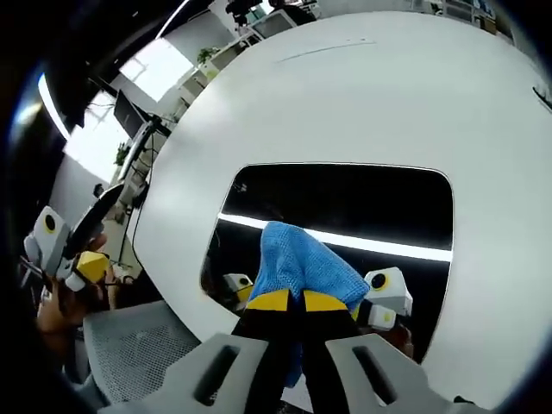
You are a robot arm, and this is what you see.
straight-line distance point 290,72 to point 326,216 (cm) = 32.7
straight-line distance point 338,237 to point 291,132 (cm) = 14.5
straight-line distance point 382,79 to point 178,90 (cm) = 495.4
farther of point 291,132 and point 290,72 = point 290,72
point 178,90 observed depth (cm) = 318.0
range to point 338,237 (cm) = 13.2
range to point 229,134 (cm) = 28.9
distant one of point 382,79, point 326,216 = point 382,79
